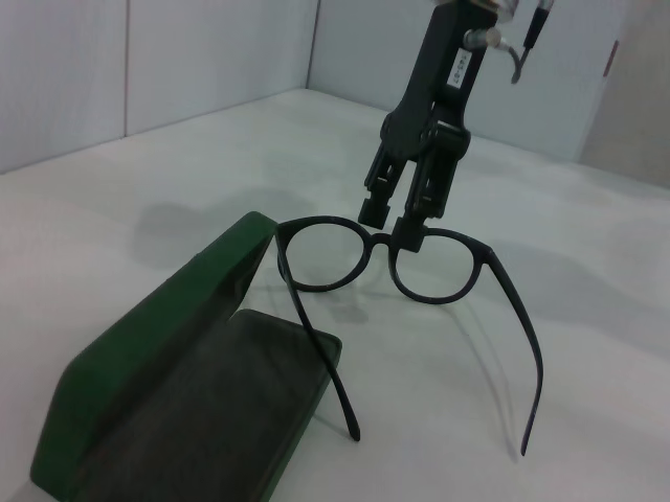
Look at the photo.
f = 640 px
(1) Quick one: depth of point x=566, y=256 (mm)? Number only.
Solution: 559
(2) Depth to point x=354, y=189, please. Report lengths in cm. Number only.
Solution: 61.8
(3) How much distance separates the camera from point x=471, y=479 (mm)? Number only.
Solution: 304
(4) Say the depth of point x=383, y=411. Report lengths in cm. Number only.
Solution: 33.7
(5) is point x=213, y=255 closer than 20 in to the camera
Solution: yes
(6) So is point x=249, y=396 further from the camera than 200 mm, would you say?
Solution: yes
